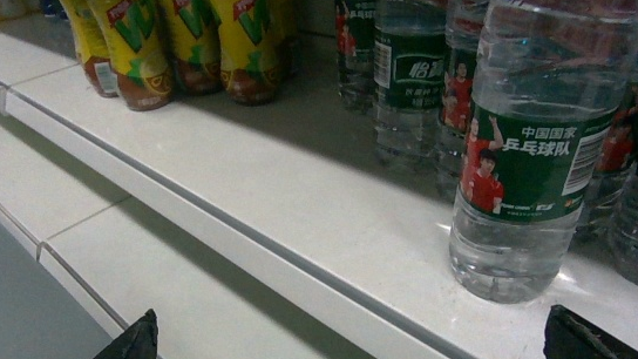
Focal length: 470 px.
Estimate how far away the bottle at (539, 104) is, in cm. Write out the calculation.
Actual size ≈ 6.0 cm
Edge pixels: (473, 86), (609, 125)
Apparent size = √((609 - 473)² + (125 - 86)²) = 141 px
Depth = focal length · actual size / apparent size = 470 · 6.0 / 141 = 20.0 cm
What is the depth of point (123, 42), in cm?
48.9
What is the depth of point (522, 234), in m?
0.236
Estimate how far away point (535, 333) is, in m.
0.258
